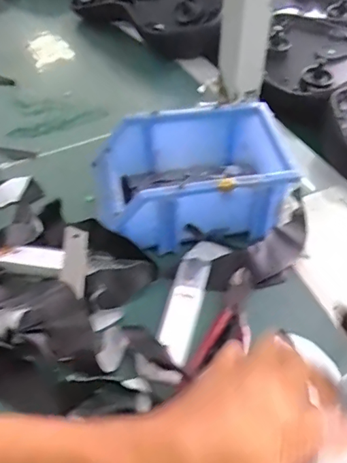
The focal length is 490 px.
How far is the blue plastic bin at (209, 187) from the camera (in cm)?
47.4
